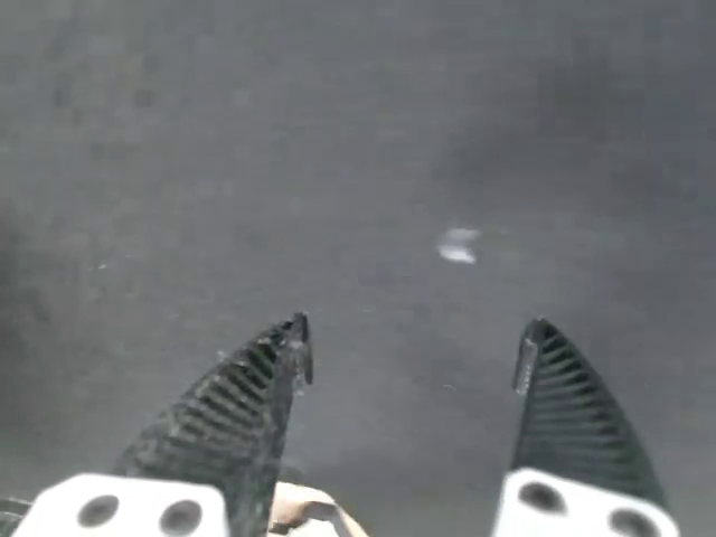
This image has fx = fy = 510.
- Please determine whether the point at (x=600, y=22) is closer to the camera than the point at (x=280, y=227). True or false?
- True
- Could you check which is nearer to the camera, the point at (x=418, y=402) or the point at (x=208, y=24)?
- The point at (x=208, y=24)
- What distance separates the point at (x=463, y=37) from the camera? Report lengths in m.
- 0.14 m
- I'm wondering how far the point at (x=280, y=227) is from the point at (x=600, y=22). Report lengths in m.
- 0.11 m
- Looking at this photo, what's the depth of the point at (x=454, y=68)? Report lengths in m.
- 0.14 m
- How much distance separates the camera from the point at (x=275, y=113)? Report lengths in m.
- 0.15 m
